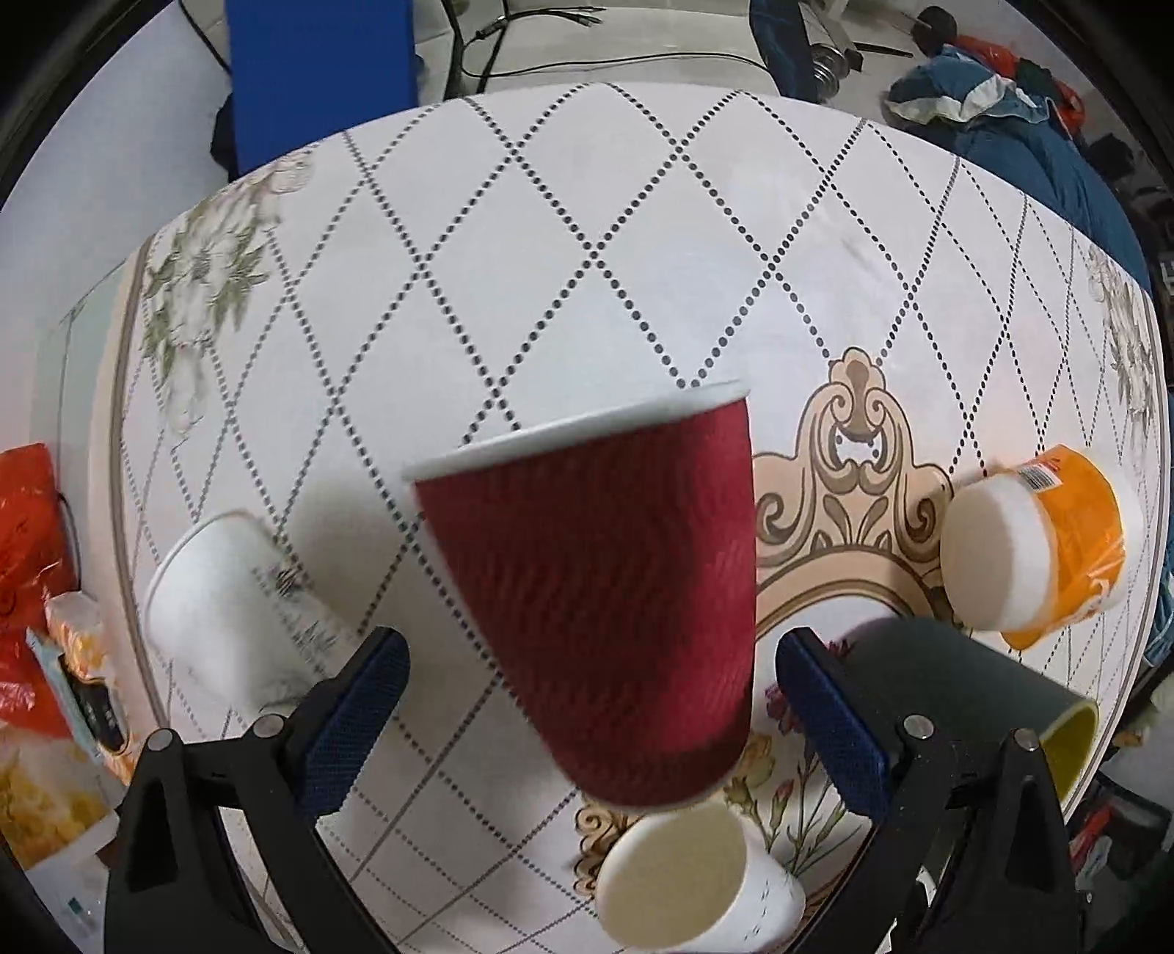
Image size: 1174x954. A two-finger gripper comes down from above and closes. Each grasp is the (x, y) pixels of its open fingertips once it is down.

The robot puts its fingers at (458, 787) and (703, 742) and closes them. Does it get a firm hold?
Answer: No

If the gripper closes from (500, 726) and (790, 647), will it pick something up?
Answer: Yes

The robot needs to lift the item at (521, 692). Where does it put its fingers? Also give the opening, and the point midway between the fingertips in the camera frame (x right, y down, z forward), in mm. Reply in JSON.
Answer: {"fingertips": [[475, 674], [786, 599]], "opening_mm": 85, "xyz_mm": [10, 37, 110]}

